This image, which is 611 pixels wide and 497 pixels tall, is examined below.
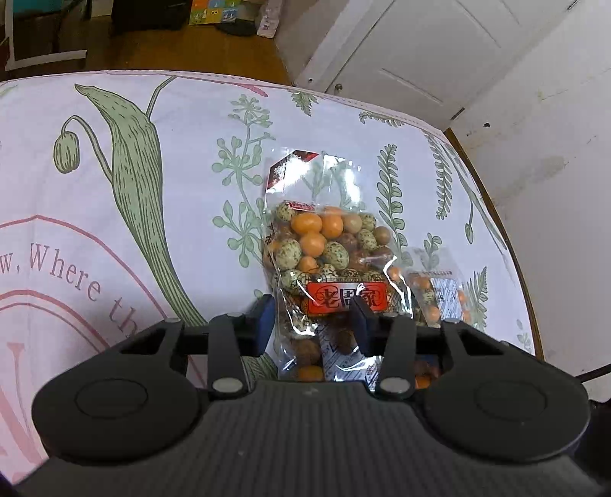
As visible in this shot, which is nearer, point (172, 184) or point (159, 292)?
point (159, 292)

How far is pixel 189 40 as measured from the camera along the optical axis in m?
0.943

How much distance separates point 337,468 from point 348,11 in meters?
1.136

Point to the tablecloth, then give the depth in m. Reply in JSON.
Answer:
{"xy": [114, 191], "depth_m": 0.146}

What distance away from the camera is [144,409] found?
4.7cm

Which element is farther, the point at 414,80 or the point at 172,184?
the point at 414,80

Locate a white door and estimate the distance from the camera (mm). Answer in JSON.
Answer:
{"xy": [412, 57], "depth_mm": 1003}

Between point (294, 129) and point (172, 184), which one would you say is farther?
point (294, 129)

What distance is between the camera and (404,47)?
3.116ft

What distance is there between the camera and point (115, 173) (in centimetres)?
15.0

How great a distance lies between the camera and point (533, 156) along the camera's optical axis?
1.056 m

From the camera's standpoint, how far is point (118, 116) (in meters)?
0.169

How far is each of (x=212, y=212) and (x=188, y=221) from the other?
0.055 feet

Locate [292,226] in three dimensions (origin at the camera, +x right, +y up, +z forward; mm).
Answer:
(-10, 6, 166)

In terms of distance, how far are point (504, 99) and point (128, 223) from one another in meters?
1.689

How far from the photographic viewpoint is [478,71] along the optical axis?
3.528 ft

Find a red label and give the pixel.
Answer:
(347, 298)

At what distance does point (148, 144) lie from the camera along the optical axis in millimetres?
172

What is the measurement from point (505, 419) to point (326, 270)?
123mm

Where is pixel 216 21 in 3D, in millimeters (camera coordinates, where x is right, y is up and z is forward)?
(-457, 1064, 1047)
